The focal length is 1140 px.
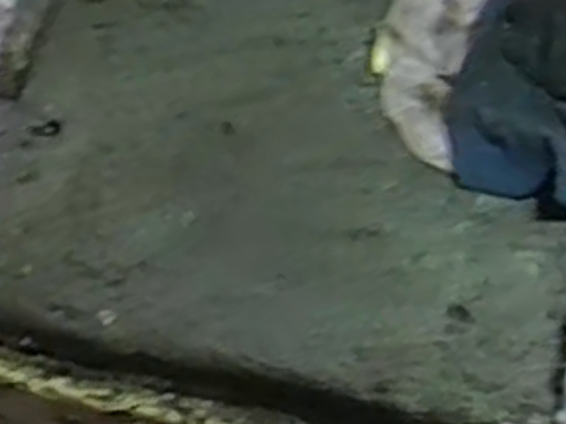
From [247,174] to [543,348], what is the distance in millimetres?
142

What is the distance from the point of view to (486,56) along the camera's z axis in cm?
51.8

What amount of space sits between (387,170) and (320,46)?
7.0cm

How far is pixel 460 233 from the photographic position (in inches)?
19.20

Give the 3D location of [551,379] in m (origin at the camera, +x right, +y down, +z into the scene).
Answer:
(0.103, 0.065, 0.448)

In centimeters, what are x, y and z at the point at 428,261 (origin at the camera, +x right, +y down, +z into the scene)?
(6.0, 2.1, 48.0)

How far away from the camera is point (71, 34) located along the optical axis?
1.689 feet

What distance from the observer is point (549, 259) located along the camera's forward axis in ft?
1.57

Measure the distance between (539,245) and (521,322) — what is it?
36 millimetres

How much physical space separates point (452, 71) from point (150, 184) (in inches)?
5.58

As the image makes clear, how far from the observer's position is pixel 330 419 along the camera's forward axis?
1.499 ft

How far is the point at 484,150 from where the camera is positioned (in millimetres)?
499

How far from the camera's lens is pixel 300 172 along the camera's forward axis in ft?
1.64

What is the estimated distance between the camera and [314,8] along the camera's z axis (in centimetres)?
53.5

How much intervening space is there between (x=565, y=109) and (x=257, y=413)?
0.18 m

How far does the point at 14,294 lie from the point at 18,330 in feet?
0.05

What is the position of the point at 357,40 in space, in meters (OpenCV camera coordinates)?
(0.033, -0.076, 0.527)

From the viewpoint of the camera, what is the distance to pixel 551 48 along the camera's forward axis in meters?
0.51
